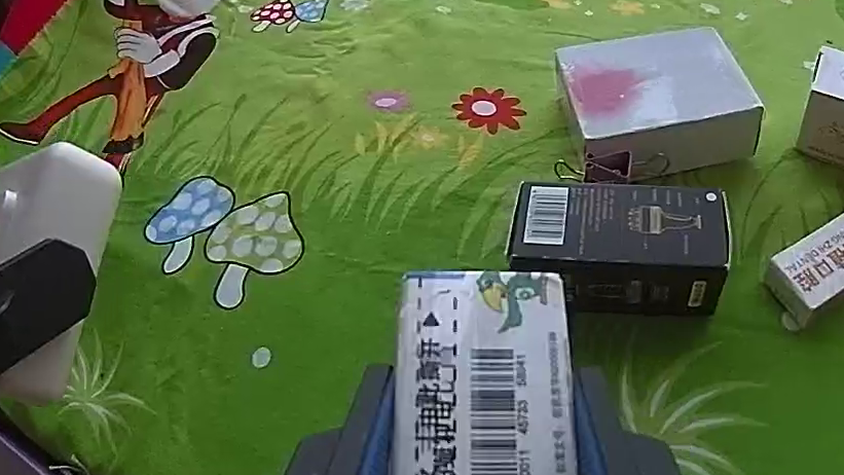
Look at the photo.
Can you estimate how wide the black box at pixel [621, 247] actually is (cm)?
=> ~5.2 cm.
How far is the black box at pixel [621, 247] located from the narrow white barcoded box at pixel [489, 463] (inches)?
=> ~5.6 in.
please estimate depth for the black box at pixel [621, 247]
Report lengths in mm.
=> ~231 mm.
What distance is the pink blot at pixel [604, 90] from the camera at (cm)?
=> ~28.7 cm.
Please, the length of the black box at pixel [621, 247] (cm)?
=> ~8.4 cm.
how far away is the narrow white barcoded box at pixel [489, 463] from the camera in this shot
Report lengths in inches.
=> ~4.0 in.
